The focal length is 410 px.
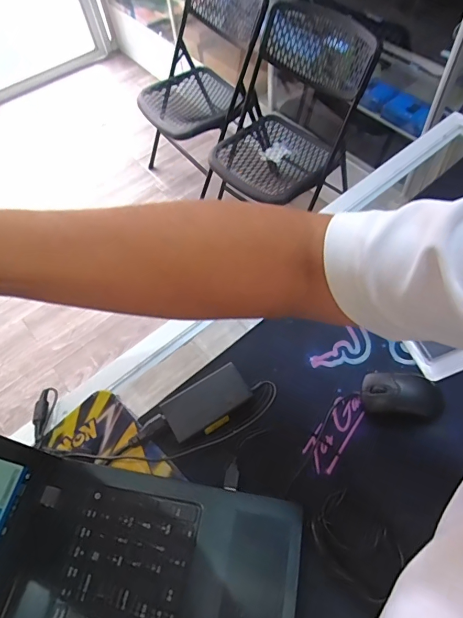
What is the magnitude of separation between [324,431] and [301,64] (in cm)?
171.1

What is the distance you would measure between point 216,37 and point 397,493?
7.885 feet

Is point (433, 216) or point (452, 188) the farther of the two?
point (452, 188)

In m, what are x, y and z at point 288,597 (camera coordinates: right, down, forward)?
(0.051, 0.254, 0.370)

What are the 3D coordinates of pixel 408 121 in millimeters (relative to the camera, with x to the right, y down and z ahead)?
(730, -773, 1653)

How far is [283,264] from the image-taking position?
0.967 feet

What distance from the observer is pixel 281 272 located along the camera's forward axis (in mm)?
298

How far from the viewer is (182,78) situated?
2.13 m

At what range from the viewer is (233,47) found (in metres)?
2.10

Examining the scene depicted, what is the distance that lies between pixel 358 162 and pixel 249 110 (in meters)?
0.55

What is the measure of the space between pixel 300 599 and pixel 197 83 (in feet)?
7.78

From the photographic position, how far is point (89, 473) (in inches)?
17.08

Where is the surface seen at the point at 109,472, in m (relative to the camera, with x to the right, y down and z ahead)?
(-0.125, 0.167, 0.433)

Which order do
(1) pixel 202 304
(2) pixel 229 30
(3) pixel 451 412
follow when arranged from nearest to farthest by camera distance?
(1) pixel 202 304
(3) pixel 451 412
(2) pixel 229 30

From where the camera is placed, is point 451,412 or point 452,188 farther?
point 452,188

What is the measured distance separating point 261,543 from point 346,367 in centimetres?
21.7

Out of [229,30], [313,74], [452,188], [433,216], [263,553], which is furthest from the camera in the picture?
[229,30]

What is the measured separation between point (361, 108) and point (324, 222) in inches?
65.32

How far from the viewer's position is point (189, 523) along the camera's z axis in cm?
40.5

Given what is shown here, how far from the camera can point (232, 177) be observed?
65.01 inches

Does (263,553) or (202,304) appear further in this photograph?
(263,553)

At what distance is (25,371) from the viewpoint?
1641mm

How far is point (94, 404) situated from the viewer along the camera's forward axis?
49.7 cm
